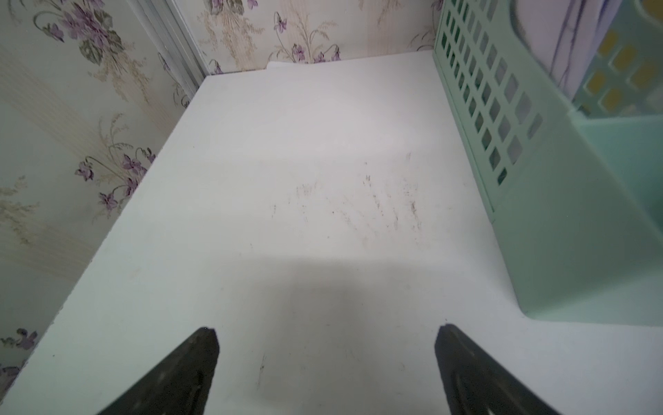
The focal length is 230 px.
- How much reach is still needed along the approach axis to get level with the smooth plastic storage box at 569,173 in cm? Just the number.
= 4.2
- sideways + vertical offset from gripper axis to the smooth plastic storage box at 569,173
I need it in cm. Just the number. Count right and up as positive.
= (+11.5, +5.0)
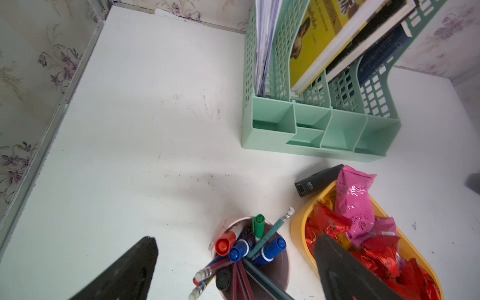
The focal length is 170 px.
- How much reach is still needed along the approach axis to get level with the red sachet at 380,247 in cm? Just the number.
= 9.6
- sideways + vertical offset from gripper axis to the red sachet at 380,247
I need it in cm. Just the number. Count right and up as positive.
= (+21.2, -14.7)
